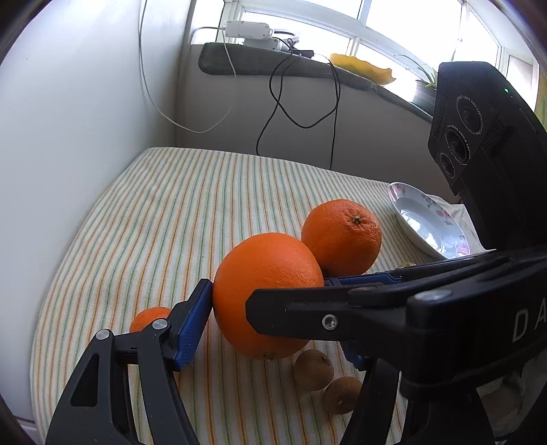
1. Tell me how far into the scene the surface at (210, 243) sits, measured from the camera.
Looks like 7.3 in.
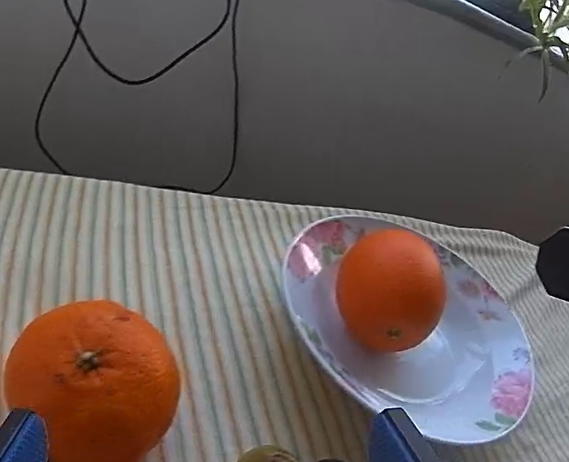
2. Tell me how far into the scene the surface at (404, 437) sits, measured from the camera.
Looks like 3.8 in.
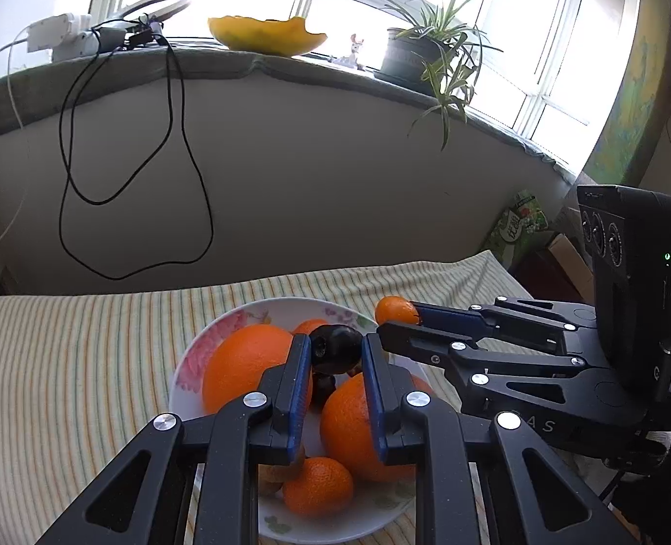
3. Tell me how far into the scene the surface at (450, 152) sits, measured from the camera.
Looks like 21.2 in.
